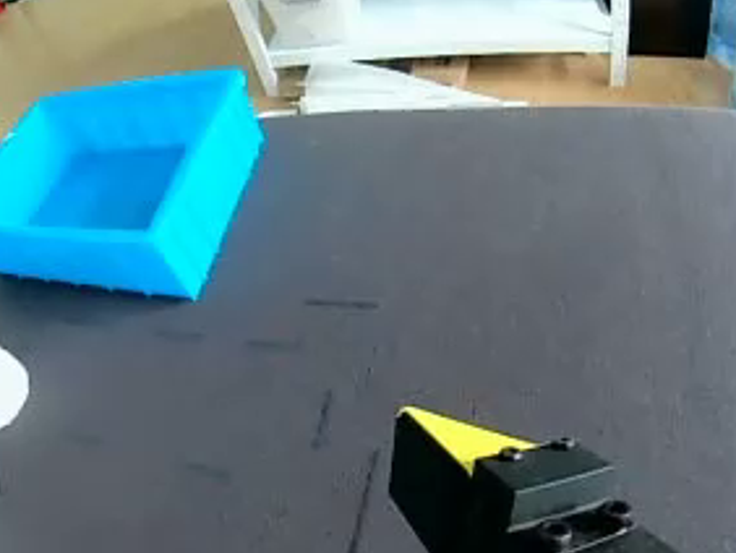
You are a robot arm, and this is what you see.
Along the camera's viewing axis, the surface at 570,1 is 59.4 inches out.
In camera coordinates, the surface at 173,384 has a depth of 12.7 inches.
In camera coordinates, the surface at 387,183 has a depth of 15.3 inches.
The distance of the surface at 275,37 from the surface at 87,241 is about 61.2 inches.
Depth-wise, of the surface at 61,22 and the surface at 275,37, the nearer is the surface at 275,37.
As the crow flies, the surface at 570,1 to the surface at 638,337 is 62.2 inches.
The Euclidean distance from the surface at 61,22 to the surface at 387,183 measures 131.4 inches.
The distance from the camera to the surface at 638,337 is 11.5 inches.
